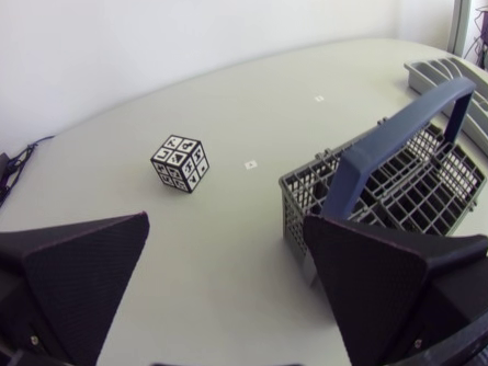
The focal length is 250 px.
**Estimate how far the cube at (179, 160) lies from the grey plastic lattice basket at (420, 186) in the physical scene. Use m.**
0.312 m.

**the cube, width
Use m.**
0.080 m.

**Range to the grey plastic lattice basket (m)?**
0.189 m.

